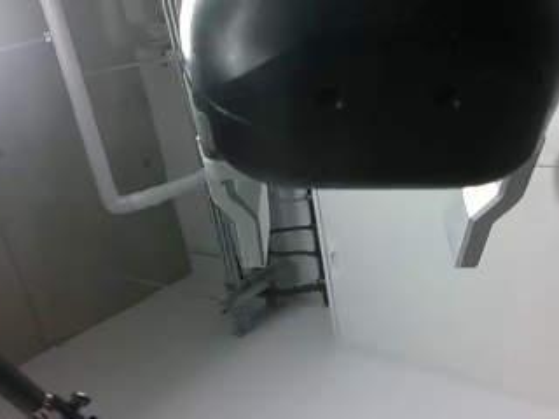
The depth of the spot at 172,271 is 9.2 feet.
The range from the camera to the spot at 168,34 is 7.6 feet.
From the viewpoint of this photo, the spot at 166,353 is 6.9 feet away.
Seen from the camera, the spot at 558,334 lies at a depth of 4.4 feet.
